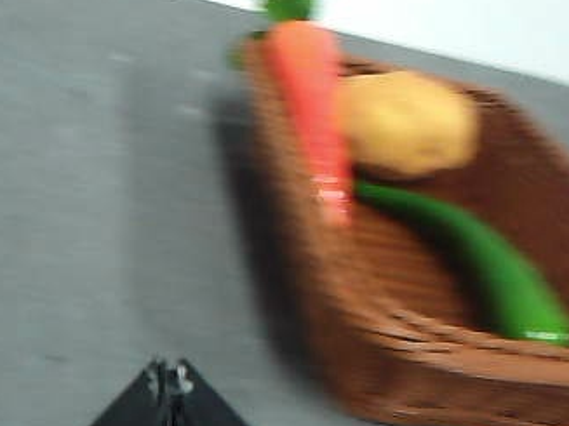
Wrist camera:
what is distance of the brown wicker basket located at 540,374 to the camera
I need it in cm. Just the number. 26.4
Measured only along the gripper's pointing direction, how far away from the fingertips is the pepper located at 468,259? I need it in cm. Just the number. 24.3
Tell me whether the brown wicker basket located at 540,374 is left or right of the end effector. right
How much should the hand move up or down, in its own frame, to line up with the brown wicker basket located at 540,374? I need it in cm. 6.7 down
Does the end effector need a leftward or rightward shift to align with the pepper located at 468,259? right
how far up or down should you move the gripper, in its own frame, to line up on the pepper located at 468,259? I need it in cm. 7.9 down
